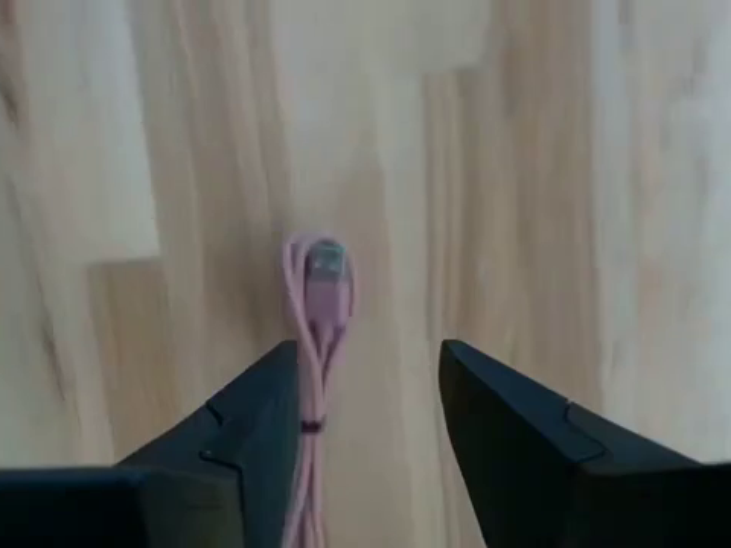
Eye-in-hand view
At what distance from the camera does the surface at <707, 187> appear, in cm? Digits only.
19
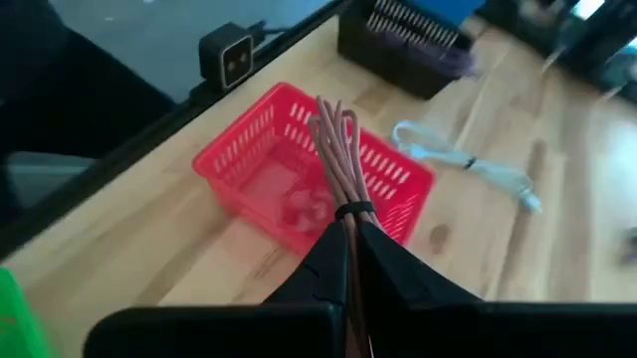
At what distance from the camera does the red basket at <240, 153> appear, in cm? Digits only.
26
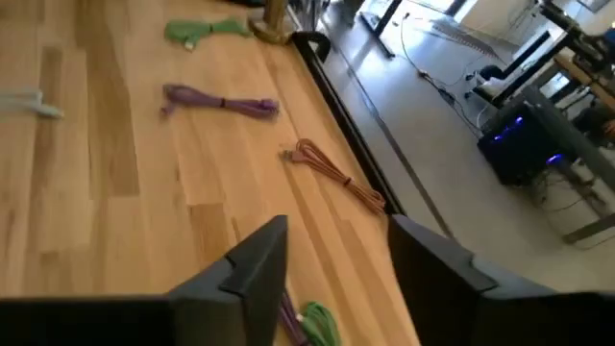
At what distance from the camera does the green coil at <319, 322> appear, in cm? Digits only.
32
